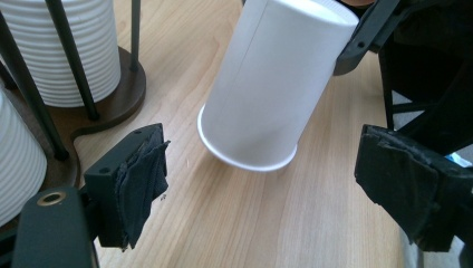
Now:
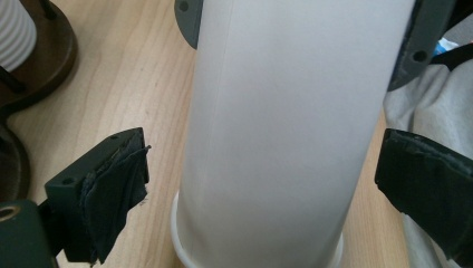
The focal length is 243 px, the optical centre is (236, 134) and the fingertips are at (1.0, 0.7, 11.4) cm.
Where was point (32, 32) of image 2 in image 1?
[117, 78]
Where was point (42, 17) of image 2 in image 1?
[128, 69]
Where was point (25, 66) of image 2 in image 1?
[104, 101]
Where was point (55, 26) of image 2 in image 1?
[134, 77]
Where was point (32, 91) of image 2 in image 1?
[104, 121]
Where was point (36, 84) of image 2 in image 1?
[108, 117]
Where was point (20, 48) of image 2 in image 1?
[106, 88]
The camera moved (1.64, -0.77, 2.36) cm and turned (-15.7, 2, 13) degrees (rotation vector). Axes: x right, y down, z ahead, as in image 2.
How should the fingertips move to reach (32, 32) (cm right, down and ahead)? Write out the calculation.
Match in image 1: (117, 78)
Lens distortion: small
Corrected for the turn = (117, 78) rotated by (15.7, -2, -13) degrees = (76, 34)
Shift in x = 76 - 32 = 44 px
Pixels from centre = 76 - 236 = -160 px
Depth = (focal length * move right - pixels from centre * move ahead) / shift = (243 * 1.64 - (-160) * 2.36) / 44 = (398.52 - (-377.6)) / 44 = 776.12 / 44 = 17.6 cm
Right of the camera = (x - centre x) * depth / focal length = (32 - 236) * 17.6 / 243 = -14.8 cm
Down from the camera = (y - centre y) * depth / focal length = (32 - 134) * 17.6 / 243 = -7.4 cm
From the fingertips = (right, down, depth) - fingertips = (-14.8, -7.4, 17.6) - (1.0, 0.7, 11.4) = (-15.8, -8.1, 6.2) cm
Would closing now pinch that exact spot? no
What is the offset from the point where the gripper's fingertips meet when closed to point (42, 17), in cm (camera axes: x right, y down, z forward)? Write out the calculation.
Match in image 1: (128, 69)
Lens distortion: small
Corrected for the turn = (128, 69) rotated by (15.7, -2, -13) degrees = (84, 21)
Shift in x = 84 - 42 = 42 px
Pixels from centre = 84 - 236 = -152 px
Depth = (focal length * move right - pixels from centre * move ahead) / shift = (243 * 1.64 - (-152) * 2.36) / 42 = (398.52 - (-358.72)) / 42 = 757.24 / 42 = 18.0 cm
Right of the camera = (x - centre x) * depth / focal length = (42 - 236) * 18.0 / 243 = -14.4 cm
Down from the camera = (y - centre y) * depth / focal length = (17 - 134) * 18.0 / 243 = -8.7 cm
From the fingertips = (right, down, depth) - fingertips = (-14.4, -8.7, 18.0) - (1.0, 0.7, 11.4) = (-15.4, -9.4, 6.6) cm
Would closing now pinch that exact spot? no
